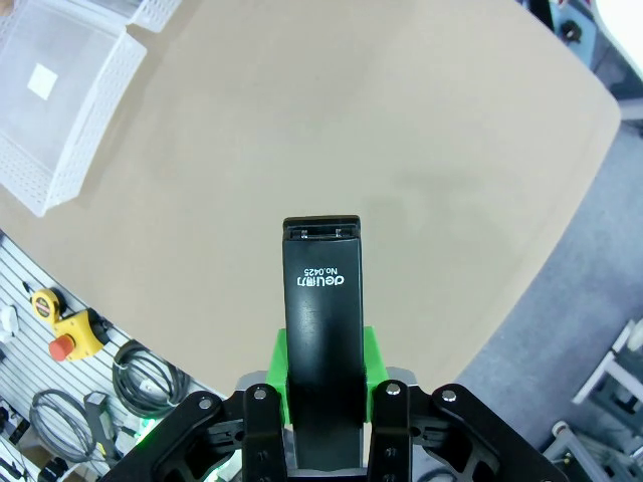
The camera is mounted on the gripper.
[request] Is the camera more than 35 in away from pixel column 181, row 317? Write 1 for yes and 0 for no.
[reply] 0
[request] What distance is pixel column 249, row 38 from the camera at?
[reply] 32.8 cm
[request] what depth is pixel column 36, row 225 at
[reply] 38.0 cm
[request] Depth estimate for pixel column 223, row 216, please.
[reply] 37.4 cm
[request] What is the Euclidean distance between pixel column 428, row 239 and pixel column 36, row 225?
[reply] 49.3 cm
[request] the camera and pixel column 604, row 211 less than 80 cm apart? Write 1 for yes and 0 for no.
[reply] 0
